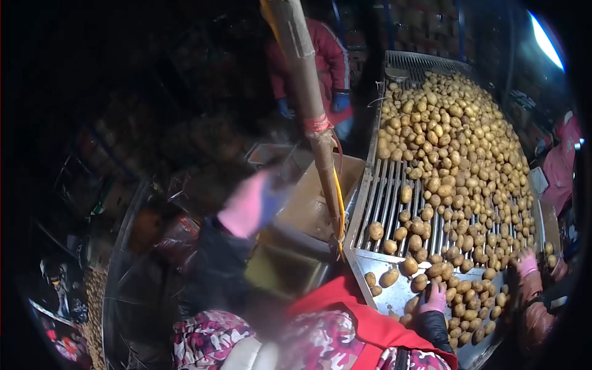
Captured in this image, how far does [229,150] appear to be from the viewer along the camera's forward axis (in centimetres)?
225.8

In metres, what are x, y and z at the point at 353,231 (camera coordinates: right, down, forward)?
(0.184, 0.147, 0.622)

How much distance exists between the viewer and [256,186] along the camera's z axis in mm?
298

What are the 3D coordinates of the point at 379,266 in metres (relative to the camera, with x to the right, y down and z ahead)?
(0.275, 0.270, 0.579)

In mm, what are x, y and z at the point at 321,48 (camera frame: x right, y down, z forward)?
(136, -876, 945)

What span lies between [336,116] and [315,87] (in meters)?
1.146

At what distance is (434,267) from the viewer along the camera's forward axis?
494 millimetres

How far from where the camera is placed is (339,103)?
3.790ft

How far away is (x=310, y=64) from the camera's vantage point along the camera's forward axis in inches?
6.91

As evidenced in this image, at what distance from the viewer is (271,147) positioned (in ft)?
3.923

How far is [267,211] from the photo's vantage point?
29.3 cm

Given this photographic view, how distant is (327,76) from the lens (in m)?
1.064

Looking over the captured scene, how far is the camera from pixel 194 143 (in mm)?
2317
